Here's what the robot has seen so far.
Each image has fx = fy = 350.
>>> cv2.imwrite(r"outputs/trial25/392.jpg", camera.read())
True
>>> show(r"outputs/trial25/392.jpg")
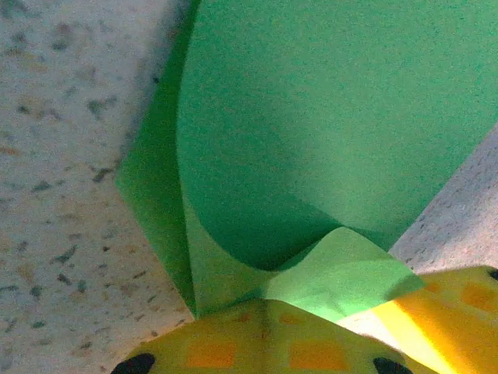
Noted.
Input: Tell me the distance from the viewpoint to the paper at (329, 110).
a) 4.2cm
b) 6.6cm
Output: b) 6.6cm
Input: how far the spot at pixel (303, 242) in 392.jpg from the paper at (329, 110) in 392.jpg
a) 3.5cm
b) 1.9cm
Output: a) 3.5cm
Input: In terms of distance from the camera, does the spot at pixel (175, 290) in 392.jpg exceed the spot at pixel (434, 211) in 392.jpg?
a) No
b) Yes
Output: a) No
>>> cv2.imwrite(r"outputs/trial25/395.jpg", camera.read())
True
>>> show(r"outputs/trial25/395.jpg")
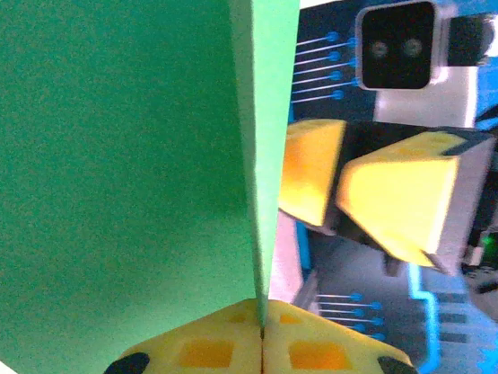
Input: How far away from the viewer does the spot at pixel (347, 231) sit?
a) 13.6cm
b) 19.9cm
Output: b) 19.9cm
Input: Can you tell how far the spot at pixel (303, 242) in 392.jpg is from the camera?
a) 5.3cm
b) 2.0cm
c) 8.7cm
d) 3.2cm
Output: c) 8.7cm
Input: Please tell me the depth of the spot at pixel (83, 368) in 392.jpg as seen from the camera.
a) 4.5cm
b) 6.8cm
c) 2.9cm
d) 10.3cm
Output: b) 6.8cm
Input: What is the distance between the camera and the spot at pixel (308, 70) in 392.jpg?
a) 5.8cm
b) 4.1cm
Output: a) 5.8cm
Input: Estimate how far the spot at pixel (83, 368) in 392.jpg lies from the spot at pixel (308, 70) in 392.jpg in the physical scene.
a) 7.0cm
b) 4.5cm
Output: a) 7.0cm
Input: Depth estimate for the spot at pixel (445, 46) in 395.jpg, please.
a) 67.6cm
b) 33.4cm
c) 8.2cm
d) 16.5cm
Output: d) 16.5cm
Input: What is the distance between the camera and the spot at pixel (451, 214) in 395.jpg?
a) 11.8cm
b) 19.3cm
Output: a) 11.8cm
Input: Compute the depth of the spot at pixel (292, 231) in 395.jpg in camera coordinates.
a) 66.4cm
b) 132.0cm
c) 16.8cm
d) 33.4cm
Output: a) 66.4cm
